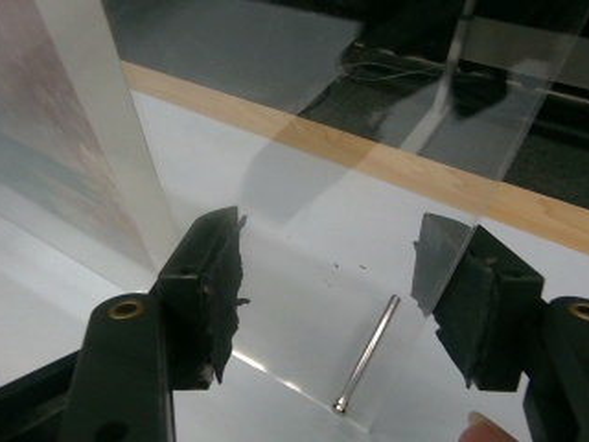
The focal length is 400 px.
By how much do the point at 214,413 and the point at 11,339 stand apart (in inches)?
4.74

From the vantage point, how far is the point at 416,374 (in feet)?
0.691

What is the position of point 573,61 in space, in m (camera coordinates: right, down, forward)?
(0.925, -0.528, 1.325)

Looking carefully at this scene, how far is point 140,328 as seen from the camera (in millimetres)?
63

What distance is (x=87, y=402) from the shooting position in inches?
1.97

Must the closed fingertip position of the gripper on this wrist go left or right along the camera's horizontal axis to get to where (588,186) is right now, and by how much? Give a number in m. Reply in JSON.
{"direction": "right", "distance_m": 1.002}

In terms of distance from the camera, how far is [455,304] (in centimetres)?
8.6

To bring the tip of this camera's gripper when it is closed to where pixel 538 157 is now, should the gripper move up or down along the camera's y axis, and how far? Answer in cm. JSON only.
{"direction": "up", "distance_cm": 24.4}

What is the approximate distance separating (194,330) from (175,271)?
12mm

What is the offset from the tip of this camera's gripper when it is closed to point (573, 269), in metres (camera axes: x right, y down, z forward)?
(0.178, 0.026, 0.154)

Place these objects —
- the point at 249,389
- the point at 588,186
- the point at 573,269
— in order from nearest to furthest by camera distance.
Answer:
the point at 249,389
the point at 573,269
the point at 588,186

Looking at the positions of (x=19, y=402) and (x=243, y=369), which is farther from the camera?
(x=243, y=369)

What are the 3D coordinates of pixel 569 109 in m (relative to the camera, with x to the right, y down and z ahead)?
(1.205, -0.488, 1.752)

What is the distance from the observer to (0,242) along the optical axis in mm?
263

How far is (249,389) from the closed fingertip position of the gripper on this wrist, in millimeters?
123

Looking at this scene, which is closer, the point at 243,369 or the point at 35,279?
the point at 243,369

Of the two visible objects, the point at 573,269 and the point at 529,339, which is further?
the point at 573,269

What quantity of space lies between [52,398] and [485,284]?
0.077 metres

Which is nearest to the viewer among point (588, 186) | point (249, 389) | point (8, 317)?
point (249, 389)

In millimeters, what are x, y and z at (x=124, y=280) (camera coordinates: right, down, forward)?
(-102, 36, 239)

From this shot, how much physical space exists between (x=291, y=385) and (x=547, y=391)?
153mm

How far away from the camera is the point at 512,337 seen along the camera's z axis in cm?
7.5

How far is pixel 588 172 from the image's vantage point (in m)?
1.435

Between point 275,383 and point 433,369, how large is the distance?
8.5cm

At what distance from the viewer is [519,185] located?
1373 mm

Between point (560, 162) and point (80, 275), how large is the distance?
5.495 feet

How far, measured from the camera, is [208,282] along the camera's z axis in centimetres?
7.4
